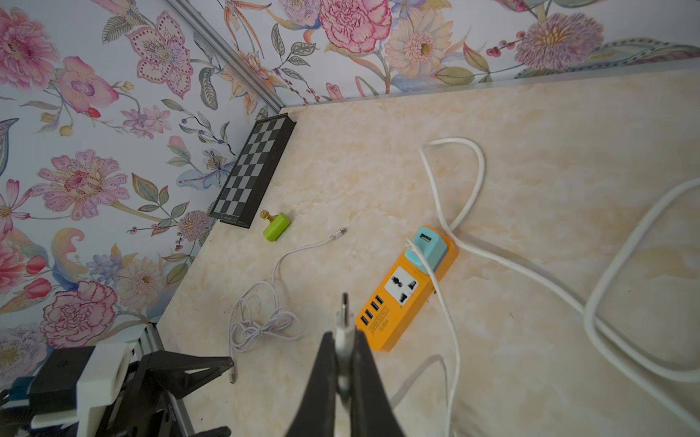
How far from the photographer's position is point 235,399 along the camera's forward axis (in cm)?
42.2

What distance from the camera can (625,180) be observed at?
0.872ft

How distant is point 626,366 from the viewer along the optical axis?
0.21m

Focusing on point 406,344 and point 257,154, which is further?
point 257,154

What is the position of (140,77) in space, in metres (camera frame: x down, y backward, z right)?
(-0.323, -0.568, -0.514)

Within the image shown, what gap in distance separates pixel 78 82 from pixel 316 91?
526 mm

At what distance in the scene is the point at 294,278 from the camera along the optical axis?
1.515 ft

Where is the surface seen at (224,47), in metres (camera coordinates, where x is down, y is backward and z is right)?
(-0.453, -0.668, -0.357)

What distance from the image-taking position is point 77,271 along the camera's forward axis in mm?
564

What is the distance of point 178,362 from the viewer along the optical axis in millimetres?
255

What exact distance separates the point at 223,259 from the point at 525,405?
2.031 ft

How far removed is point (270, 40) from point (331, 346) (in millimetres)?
685

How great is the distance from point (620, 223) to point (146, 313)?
99.4cm

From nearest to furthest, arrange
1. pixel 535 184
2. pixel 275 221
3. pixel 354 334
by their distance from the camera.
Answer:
1. pixel 354 334
2. pixel 535 184
3. pixel 275 221

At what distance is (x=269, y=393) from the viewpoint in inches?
15.42

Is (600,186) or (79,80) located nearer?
(600,186)

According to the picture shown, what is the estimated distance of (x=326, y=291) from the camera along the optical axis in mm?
410

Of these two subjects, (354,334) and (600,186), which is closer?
(354,334)

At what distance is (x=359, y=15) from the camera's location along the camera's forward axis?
42.1 centimetres

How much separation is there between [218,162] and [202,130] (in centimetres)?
9.7

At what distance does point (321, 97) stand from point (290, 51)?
0.14 metres

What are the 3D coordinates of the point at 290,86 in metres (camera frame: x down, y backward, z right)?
(-0.368, -0.714, -0.179)

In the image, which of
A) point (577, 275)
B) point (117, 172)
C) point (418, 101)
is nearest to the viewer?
point (577, 275)
